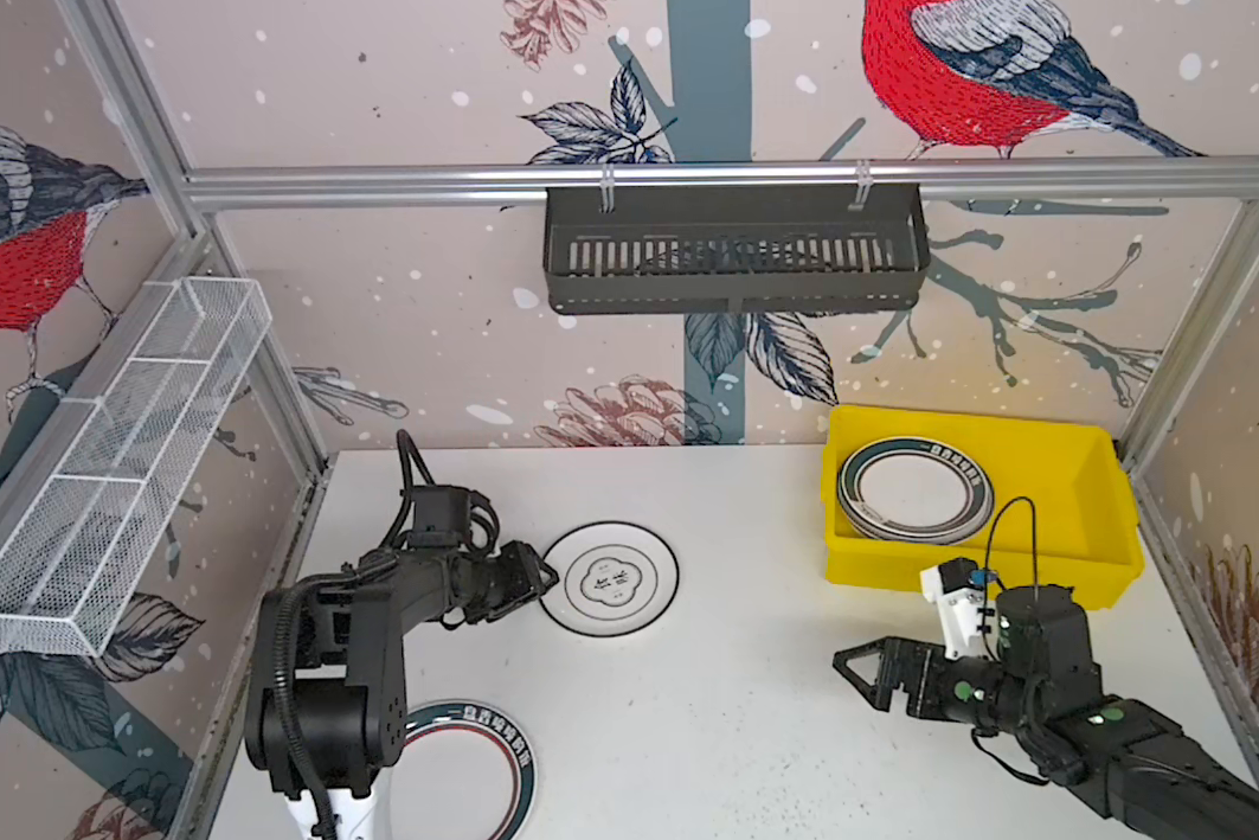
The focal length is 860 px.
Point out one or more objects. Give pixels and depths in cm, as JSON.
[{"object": "black hanging wire basket", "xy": [638, 252], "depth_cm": 110.4}, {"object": "white wire mesh shelf", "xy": [58, 583], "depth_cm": 71.2}]
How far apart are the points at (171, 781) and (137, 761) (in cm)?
6.1
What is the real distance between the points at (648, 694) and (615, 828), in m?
0.159
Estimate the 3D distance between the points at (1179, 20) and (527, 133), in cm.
67.9
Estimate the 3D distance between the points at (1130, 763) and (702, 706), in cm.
49.0
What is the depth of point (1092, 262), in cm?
107.9
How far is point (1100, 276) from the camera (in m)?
1.094
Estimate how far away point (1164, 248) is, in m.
1.052
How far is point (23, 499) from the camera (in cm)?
70.6
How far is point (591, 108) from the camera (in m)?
0.940
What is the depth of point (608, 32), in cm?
88.6
